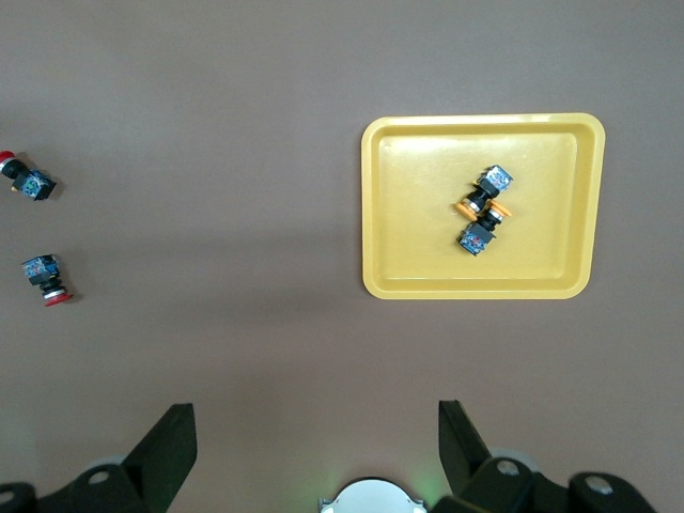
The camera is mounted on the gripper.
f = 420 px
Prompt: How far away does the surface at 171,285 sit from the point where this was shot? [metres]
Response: 0.669 metres.

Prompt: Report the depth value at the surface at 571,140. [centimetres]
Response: 58.8 centimetres.

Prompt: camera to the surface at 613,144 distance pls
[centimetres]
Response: 58.5 centimetres.

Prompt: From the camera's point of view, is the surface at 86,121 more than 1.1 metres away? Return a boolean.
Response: False

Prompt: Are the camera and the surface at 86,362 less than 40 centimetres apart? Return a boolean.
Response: False

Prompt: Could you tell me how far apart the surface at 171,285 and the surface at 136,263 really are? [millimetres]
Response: 66 millimetres.

